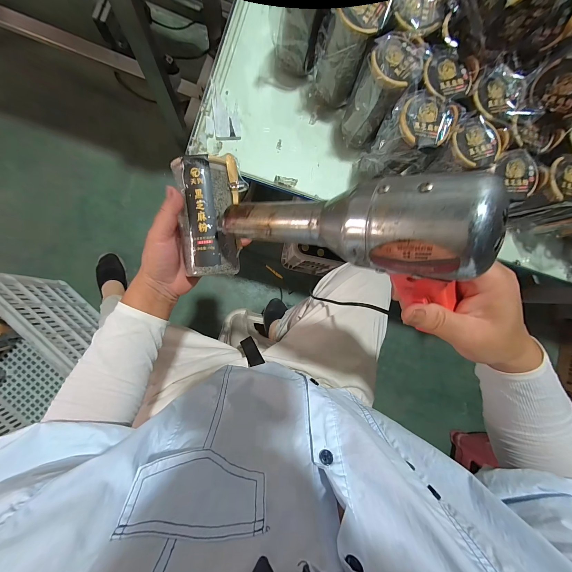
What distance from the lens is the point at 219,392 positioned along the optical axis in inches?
11.23

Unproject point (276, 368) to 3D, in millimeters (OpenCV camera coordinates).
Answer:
(-12, 105, 335)

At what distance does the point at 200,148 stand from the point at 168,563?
464 millimetres

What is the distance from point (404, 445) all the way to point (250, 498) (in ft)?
0.563

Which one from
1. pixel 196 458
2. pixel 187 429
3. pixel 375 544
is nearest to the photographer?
pixel 375 544

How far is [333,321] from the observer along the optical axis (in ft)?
1.597

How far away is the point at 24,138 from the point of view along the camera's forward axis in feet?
2.905

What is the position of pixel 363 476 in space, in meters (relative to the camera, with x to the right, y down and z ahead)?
(0.062, 0.153, 0.209)

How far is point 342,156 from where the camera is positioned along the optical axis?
0.453 meters

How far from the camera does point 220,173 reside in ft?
0.940

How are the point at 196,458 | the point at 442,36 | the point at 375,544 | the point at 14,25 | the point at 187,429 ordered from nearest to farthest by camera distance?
1. the point at 375,544
2. the point at 196,458
3. the point at 187,429
4. the point at 442,36
5. the point at 14,25

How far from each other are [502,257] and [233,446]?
0.571 metres

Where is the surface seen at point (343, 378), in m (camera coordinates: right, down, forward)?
(0.096, 0.157, 0.441)

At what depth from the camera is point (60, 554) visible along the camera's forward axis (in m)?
0.147

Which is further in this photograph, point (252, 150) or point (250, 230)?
point (252, 150)

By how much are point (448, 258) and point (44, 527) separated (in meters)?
0.266

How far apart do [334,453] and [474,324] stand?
156 millimetres

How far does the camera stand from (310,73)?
439 mm

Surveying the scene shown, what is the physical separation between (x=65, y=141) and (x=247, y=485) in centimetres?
119.9

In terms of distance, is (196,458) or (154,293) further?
(154,293)

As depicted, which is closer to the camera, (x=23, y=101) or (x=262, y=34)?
(x=262, y=34)

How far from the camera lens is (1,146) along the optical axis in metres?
0.889

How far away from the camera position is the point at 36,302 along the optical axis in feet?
2.358
